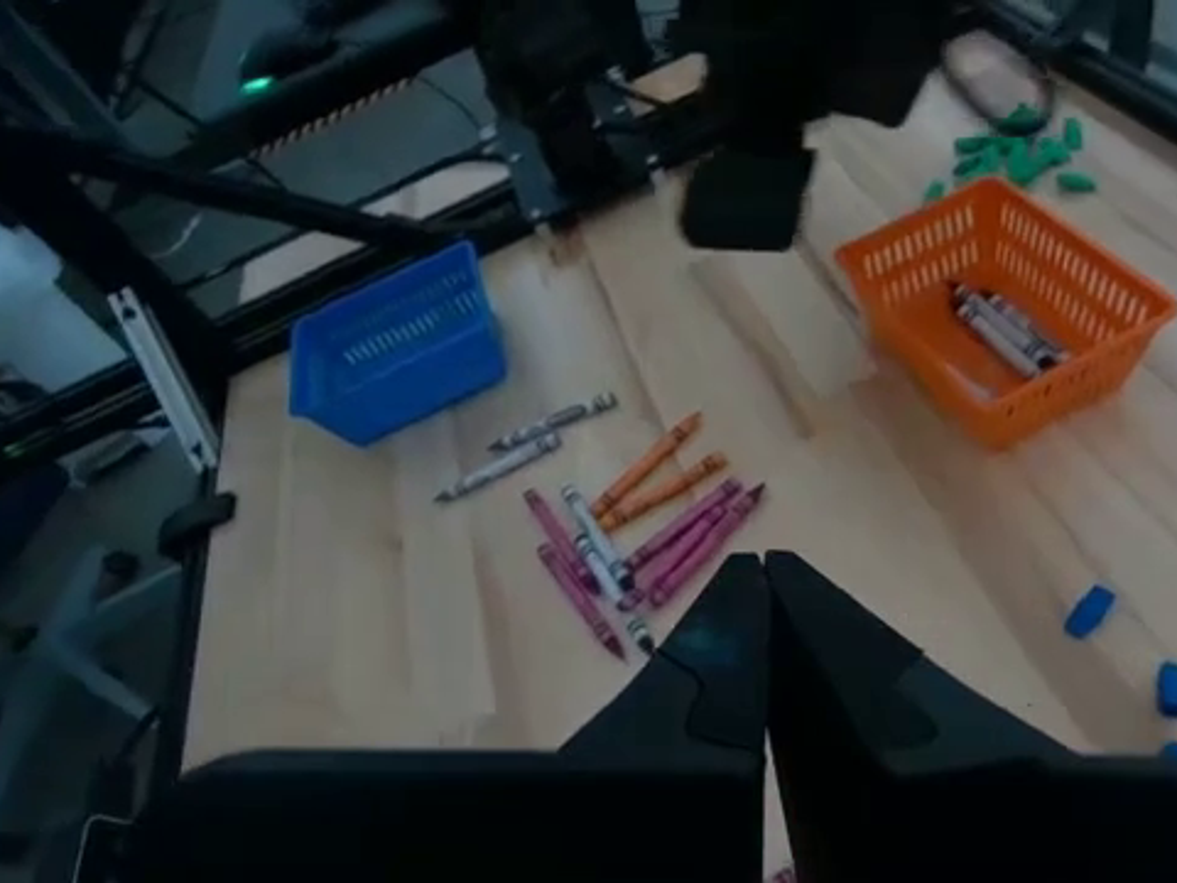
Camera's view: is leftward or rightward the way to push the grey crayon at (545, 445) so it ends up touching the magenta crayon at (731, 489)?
rightward
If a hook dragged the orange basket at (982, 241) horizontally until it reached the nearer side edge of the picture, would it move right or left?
right
